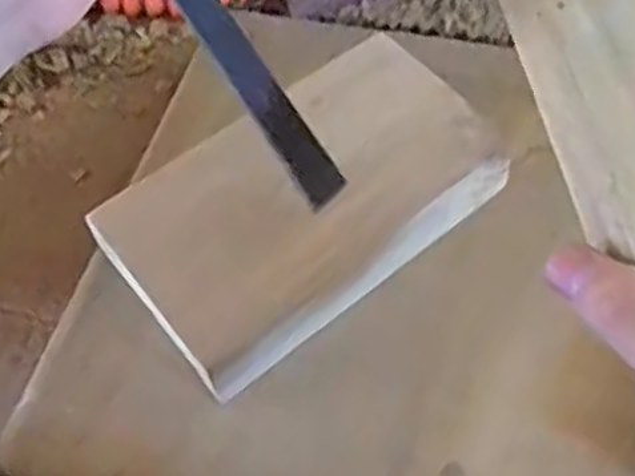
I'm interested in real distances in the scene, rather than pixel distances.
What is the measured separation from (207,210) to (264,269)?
3.8 cm

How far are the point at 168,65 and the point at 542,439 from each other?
11.33 inches

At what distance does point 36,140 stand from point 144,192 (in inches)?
5.01

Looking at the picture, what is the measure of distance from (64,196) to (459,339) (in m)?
0.223

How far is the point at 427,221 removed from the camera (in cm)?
39.0

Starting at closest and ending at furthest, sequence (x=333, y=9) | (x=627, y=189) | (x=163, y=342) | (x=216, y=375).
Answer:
1. (x=627, y=189)
2. (x=216, y=375)
3. (x=163, y=342)
4. (x=333, y=9)

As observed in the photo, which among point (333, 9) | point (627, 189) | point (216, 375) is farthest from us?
point (333, 9)

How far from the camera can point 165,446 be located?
1.194ft

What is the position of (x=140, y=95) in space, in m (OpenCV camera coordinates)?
(-0.097, -0.079, 0.493)

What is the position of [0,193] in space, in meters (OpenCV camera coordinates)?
(-0.164, -0.023, 0.469)

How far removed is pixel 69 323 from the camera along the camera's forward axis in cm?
40.2

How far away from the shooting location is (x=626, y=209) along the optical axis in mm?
235

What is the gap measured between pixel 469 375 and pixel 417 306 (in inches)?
1.58

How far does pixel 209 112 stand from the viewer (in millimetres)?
463

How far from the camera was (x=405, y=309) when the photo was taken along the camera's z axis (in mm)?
392

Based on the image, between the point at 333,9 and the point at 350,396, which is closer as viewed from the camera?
the point at 350,396

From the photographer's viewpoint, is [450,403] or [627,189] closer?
[627,189]

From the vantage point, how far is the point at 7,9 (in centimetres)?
22.5

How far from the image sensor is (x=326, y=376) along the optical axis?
0.378 metres

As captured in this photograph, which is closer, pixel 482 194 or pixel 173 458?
pixel 173 458

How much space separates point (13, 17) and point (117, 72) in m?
0.280

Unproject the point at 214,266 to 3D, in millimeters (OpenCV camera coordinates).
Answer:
(-42, 12, 364)

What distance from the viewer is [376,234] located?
1.223 feet
